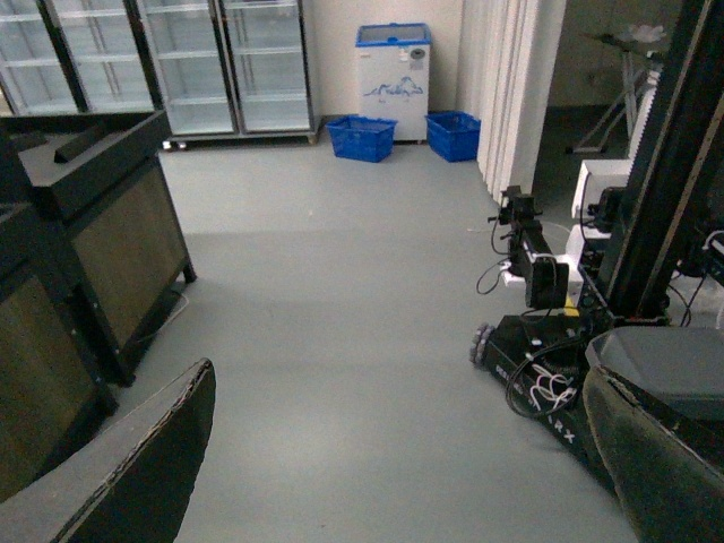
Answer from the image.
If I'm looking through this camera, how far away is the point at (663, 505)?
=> about 7.8 cm
